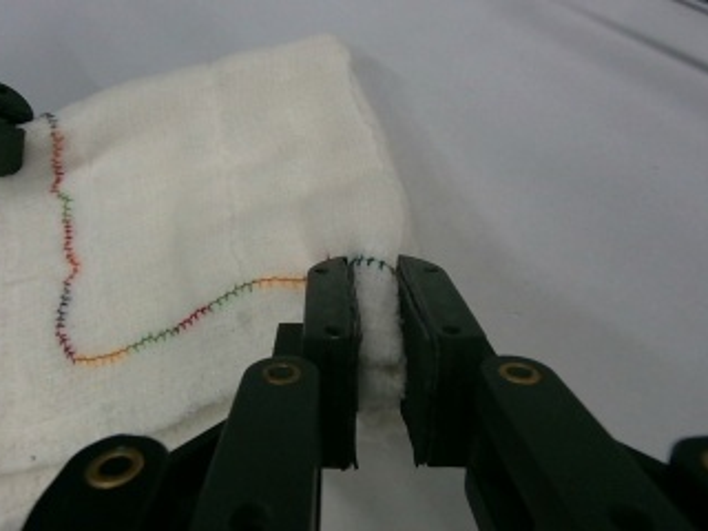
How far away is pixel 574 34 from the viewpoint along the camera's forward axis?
0.552 feet

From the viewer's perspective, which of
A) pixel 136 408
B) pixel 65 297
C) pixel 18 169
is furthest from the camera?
pixel 18 169

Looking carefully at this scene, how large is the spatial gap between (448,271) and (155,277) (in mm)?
83

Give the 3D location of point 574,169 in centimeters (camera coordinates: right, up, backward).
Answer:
(6.6, 2.9, -14.8)

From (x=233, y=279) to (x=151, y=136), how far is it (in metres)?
0.08

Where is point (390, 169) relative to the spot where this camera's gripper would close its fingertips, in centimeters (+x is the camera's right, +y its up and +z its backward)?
(0.6, 3.2, -1.8)

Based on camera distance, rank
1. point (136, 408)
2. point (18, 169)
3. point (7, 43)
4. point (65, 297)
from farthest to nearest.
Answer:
point (7, 43), point (18, 169), point (65, 297), point (136, 408)

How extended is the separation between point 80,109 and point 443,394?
0.537ft

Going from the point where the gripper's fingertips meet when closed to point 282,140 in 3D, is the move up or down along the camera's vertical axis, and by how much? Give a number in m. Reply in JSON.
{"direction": "up", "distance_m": 0.045}

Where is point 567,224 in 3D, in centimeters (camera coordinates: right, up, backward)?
(6.1, 1.2, -14.1)

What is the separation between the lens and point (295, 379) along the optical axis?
0.218ft

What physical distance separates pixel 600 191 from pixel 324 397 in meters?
0.11

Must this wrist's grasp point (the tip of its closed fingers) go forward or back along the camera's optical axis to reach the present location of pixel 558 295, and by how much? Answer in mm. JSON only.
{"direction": "forward", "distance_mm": 20}

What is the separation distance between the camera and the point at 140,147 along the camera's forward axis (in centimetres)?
16.3

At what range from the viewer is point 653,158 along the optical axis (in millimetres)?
144

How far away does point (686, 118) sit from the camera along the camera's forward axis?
5.81 inches

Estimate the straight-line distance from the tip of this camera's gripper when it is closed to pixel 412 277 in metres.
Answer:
0.02

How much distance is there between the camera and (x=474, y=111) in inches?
6.40

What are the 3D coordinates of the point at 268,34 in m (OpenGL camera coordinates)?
(-0.035, 0.096, -0.197)

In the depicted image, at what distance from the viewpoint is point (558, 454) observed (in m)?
0.06

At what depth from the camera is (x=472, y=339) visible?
73mm

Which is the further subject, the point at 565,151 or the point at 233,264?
the point at 565,151

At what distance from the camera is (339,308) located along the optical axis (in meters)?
0.08

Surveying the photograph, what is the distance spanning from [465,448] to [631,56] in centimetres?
14.8

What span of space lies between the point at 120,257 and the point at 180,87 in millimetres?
66

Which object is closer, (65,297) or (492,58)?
(65,297)

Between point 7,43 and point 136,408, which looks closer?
point 136,408
